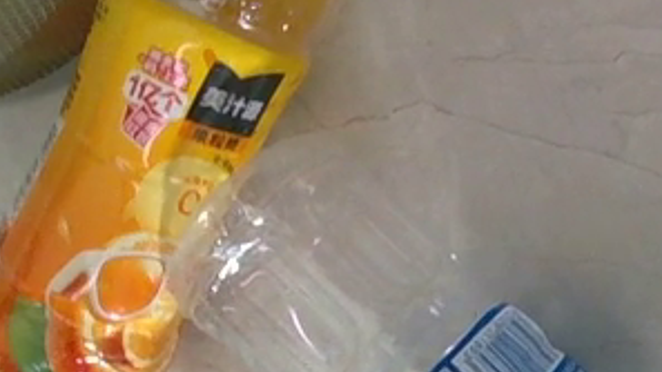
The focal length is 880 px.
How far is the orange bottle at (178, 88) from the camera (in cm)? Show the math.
True size ≈ 5.5 cm
Edge pixels: (86, 45), (267, 131)
Apparent size = √((267 - 86)² + (131 - 45)²) = 200 px
Depth = focal length · true size / apparent size = 880 · 5.5 / 200 = 24.2 cm
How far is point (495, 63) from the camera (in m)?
0.263
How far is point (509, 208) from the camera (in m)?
0.259
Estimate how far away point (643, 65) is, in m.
0.249
